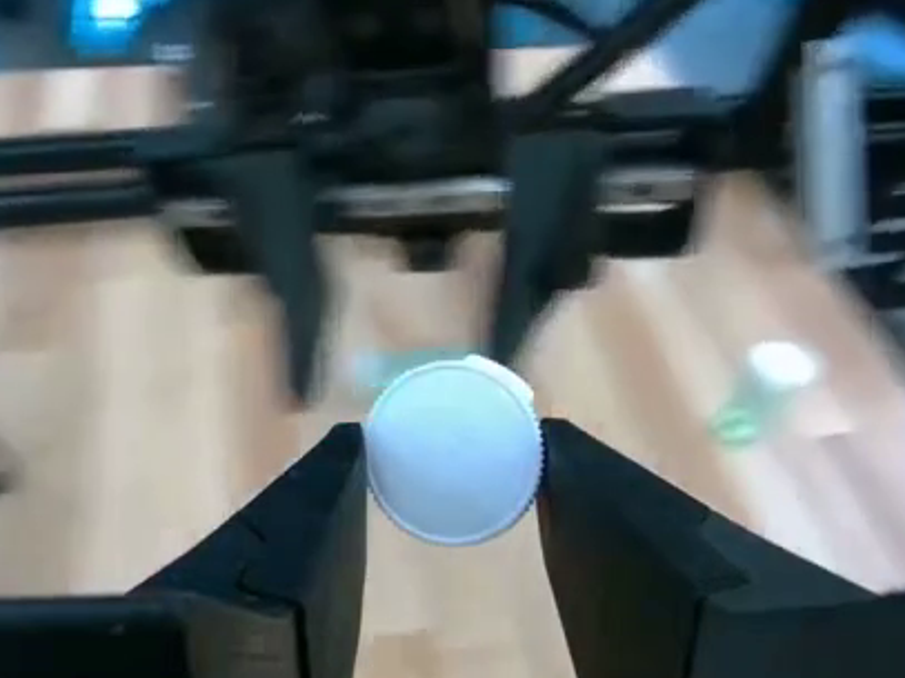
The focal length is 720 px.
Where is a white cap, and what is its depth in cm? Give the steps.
Position in the image: (450, 427)
Opposite edges: (441, 360), (467, 543)
Apparent span = sqrt((467 - 441)^2 + (543 - 360)^2) = 185 px
Real span ≈ 2.5 cm
Depth = focal length * real span / apparent span = 720 * 2.5 / 185 = 9.7 cm
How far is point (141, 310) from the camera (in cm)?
43.1
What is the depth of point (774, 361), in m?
0.355
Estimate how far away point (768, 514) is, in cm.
36.8
